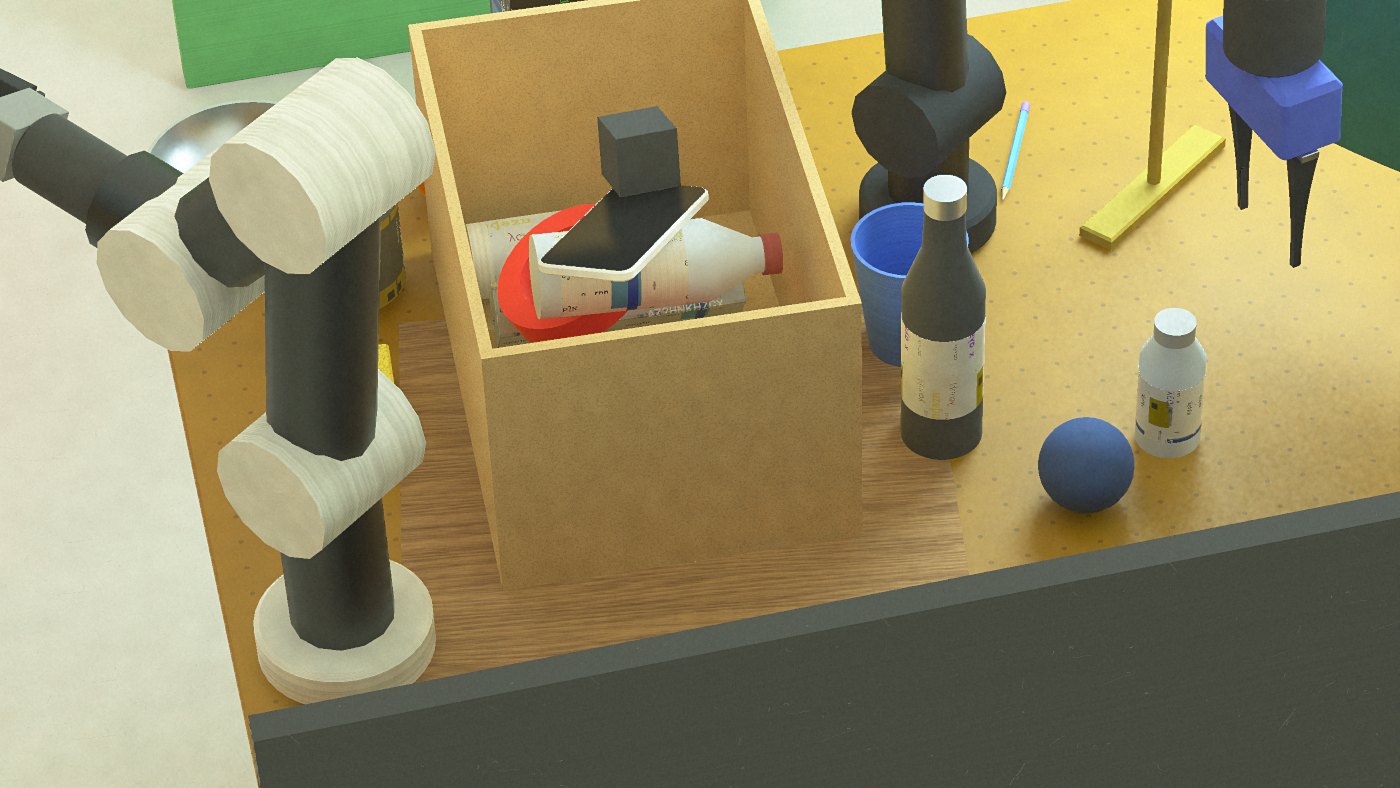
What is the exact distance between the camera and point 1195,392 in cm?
274.9

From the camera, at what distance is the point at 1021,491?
276.4 centimetres

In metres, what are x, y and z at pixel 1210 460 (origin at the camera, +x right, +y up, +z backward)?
(0.371, -0.048, -2.782)

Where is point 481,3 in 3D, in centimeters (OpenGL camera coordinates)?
(-24.5, 43.8, -429.3)

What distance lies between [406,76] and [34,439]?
2.222 feet

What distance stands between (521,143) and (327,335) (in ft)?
1.77

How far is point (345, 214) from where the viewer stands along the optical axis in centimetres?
230.8

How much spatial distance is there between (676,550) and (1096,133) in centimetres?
58.3

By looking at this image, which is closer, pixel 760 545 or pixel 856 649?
pixel 856 649

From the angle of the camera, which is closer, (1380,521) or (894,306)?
(1380,521)

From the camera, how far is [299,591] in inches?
102.03

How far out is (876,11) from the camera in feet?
14.26

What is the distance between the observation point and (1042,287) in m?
2.93

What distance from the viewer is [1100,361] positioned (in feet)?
9.40

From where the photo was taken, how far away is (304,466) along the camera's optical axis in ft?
8.14

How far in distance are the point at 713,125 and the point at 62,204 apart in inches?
23.71

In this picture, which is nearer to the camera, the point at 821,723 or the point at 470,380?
the point at 821,723
